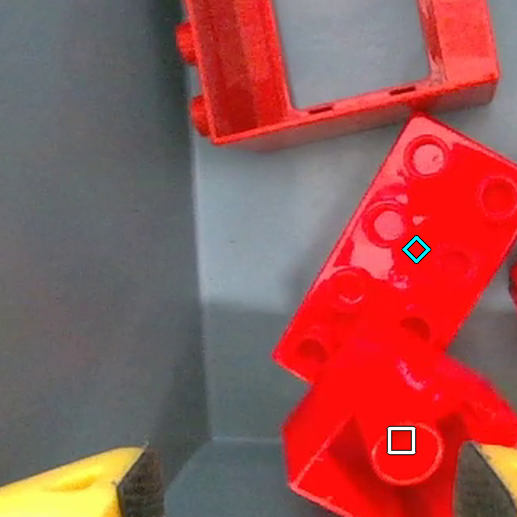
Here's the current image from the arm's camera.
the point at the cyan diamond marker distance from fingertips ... 5.5cm.
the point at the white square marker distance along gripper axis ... 1.6cm.
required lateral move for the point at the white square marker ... Right.
